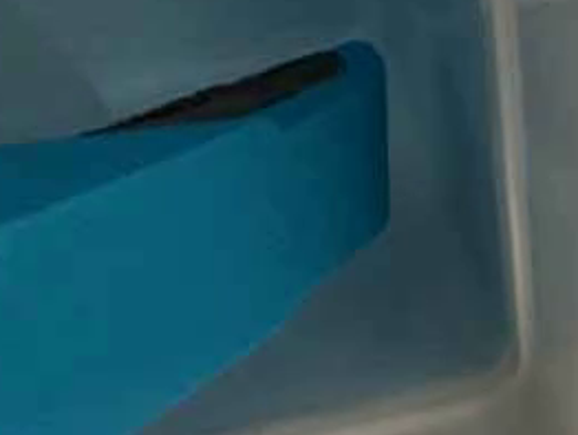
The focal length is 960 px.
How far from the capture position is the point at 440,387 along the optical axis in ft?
0.555

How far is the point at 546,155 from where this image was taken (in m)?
0.123

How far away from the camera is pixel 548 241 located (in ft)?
0.435

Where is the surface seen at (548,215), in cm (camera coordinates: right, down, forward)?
(3.6, 0.0, 12.9)

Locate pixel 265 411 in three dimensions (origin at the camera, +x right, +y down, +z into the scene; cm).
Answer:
(-0.4, 3.5, 17.5)

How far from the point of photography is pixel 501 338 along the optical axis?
0.548 feet

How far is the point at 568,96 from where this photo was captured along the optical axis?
0.110m

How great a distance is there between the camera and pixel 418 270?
19.1 cm

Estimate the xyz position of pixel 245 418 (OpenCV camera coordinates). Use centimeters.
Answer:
(-0.8, 3.6, 17.5)

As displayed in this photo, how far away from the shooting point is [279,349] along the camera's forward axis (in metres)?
0.185

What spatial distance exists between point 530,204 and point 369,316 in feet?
0.185

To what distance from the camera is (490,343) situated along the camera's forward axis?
0.555 feet

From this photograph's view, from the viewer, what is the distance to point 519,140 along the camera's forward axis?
135 mm
